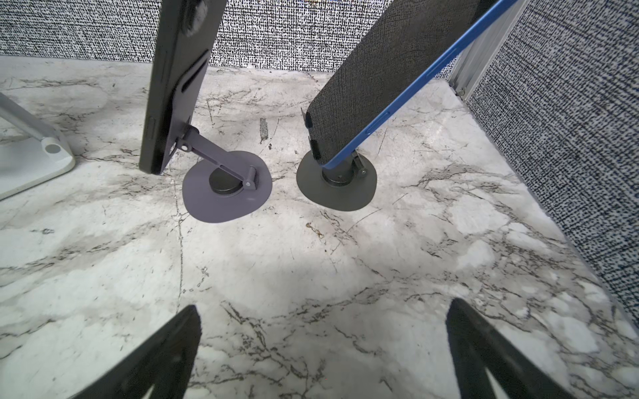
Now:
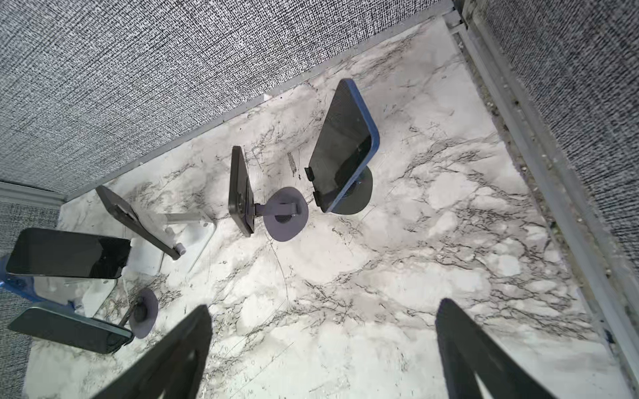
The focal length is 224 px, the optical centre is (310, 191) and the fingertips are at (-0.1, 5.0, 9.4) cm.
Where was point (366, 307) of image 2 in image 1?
[352, 384]
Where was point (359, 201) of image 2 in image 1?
[356, 198]
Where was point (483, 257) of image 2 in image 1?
[541, 315]
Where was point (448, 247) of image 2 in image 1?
[489, 290]
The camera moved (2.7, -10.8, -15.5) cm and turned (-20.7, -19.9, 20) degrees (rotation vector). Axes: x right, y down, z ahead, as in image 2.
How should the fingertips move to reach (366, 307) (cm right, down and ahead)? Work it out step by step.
Match in image 1: (352, 384)
Lens distortion: small
Corrected for the turn = (352, 384) rotated by (20.7, 19.9, -20) degrees = (474, 257)
Parallax in x = 474 − 366 = 108 px
Pixels from centre = 474 − 310 = 164 px
Depth = (focal length × move right − pixels from centre × move ahead) / parallax = (224 × 2.7 − 164 × (-15.5)) / 108 = (604.8 − (-2542)) / 108 = 3146.8 / 108 = 29.1 cm
Right of the camera ≈ 7.3 cm
Down from the camera ≈ 14.1 cm
From the fingertips = (right, down, depth) − fingertips = (7.3, 14.1, 29.1) − (-0.1, 5.0, 9.4) = (7.4, 9.1, 19.7) cm
Between the fingers? no
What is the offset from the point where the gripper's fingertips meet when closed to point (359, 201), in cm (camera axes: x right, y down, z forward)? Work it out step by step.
Match in image 1: (356, 198)
Lens distortion: small
Corrected for the turn = (356, 198) rotated by (20.7, 19.9, -20) degrees = (437, 73)
Parallax in y = 73 − 201 = -128 px
Pixels from centre = 73 − 191 = -118 px
Depth = (focal length × move down − pixels from centre × move ahead) / parallax = (224 × (-10.8) − (-118) × (-15.5)) / (-128) = (-2419.2 − 1829) / (-128) = -4248.2 / (-128) = 33.2 cm
Right of the camera = (x − centre x) × depth / focal length = (359 − 310) × 33.2 / 224 = 7.3 cm
Down from the camera = (y − centre y) × depth / focal length = (201 − 191) × 33.2 / 224 = 1.5 cm
From the fingertips = (right, down, depth) − fingertips = (7.3, 1.5, 33.2) − (-0.1, 5.0, 9.4) = (7.4, -3.5, 23.8) cm
Between the fingers? no
